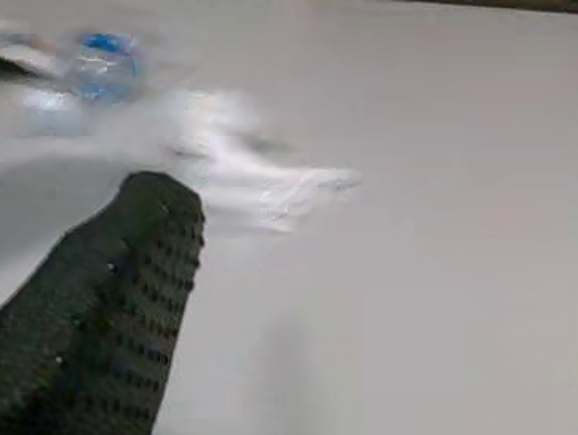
i need the depth for point <249, 423>
I need it in centimetres. Digits only. -> 28.8
For the log: distance between point <11, 304> and the tissue at <245, 162> in centimetres? Digits only. -> 34.7
Who's farther from the camera here, point <363, 381> or point <233, 147>? -> point <233, 147>
Looking at this photo, what's the depth of the tissue at <245, 162> in centimetres? Digits only. -> 41.5
Kindly provide the distance between point <118, 40> and point <233, 147>. I need it in centimetres. Digits only. -> 17.1
Between point <144, 370> and point <249, 423>, what's the distance in centimetres? Digits only. -> 21.8
the camera and point <118, 40> less than 20 centimetres apart? (Y/N) -> N
